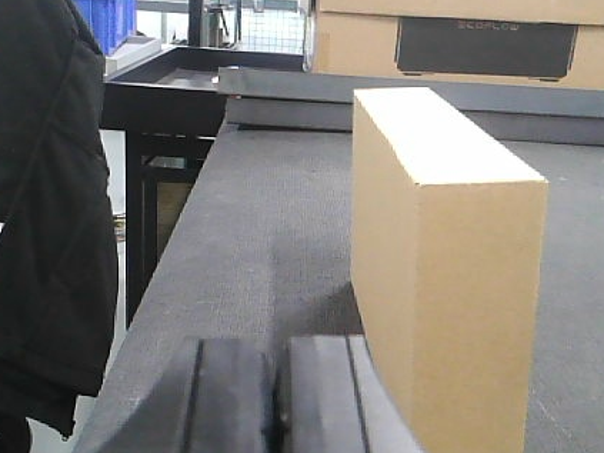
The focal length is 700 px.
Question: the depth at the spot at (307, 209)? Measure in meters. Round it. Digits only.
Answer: 0.70

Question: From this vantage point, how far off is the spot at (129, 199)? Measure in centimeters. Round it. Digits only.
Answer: 158

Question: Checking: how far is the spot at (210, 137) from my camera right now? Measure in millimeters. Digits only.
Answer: 1458

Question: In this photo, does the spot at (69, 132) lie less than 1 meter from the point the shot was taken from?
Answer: Yes

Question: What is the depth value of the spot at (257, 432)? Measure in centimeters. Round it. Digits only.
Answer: 9

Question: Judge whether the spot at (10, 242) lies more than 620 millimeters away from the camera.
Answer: Yes

